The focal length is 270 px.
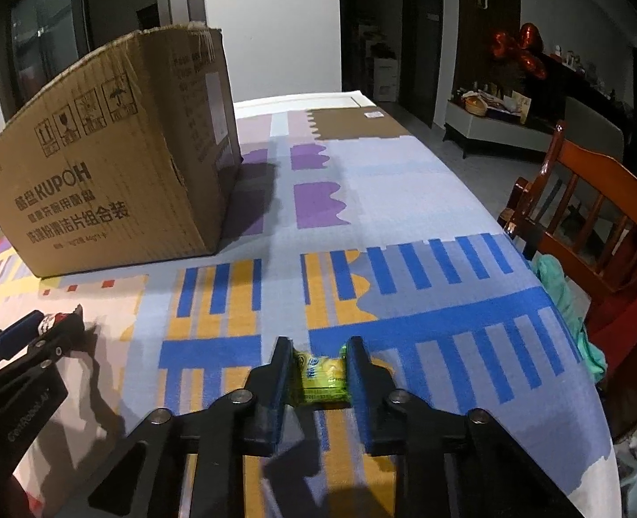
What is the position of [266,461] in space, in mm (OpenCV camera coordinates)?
(-23, 88, 93)

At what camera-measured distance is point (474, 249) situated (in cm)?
17.3

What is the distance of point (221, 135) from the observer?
7.61 inches

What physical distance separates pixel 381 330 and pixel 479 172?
2.075m

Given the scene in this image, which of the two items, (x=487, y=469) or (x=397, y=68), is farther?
(x=397, y=68)

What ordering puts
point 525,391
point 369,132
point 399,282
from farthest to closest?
1. point 369,132
2. point 399,282
3. point 525,391

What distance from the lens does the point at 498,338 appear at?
0.126m

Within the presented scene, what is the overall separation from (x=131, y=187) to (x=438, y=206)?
0.222 m

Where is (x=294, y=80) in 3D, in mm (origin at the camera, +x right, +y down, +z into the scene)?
(-111, -843, 1088)

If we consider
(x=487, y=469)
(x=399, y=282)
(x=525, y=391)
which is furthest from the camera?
(x=399, y=282)

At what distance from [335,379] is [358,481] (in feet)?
0.159

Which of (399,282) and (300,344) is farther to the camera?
(399,282)

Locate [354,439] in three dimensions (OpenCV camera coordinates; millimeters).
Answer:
(16, 78, 100)

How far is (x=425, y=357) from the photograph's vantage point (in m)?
0.124

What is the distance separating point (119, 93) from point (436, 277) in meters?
0.205

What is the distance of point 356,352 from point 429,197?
0.167m

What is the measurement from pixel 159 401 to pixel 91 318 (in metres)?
0.097

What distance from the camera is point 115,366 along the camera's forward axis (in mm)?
123

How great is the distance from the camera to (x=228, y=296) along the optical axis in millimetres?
157

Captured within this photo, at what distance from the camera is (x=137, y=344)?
13.4 centimetres

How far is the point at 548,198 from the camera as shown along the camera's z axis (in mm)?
1029

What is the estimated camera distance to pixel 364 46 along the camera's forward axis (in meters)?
2.618

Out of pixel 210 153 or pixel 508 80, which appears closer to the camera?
pixel 210 153
